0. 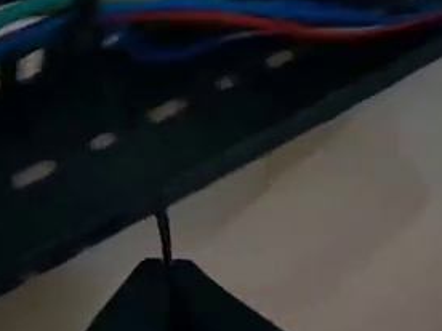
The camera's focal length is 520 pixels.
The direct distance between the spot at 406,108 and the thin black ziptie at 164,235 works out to 11.6 cm.
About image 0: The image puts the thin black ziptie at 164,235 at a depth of 16.8 cm.
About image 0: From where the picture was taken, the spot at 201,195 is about 18.0 cm away.
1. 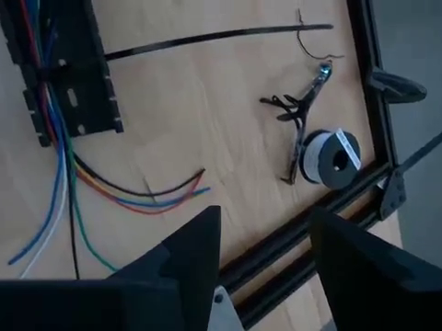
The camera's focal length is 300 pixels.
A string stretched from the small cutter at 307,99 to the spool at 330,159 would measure 7.3 cm.
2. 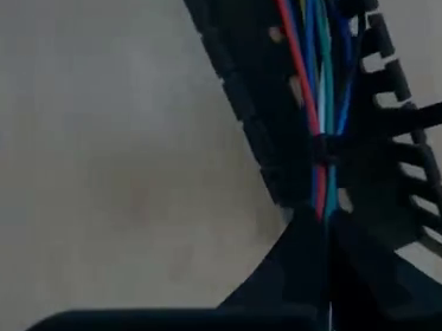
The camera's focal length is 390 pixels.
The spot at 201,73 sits 15.1 cm from the camera.
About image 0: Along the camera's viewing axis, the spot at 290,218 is 19.2 cm out.
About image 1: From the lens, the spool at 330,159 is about 33.4 cm away.
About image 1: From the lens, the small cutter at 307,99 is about 33.2 cm away.
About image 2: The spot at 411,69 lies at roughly 15.0 cm from the camera.
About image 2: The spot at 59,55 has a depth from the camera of 15.1 cm.
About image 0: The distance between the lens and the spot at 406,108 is 22.4 cm.
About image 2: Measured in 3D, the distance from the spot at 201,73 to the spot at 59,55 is 5.2 cm.
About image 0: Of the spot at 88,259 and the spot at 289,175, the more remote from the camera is the spot at 289,175.
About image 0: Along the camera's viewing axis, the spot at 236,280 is 17.9 cm out.
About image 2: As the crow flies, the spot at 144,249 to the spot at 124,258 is 0.9 cm.
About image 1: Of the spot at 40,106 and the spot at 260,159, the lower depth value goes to the spot at 40,106.
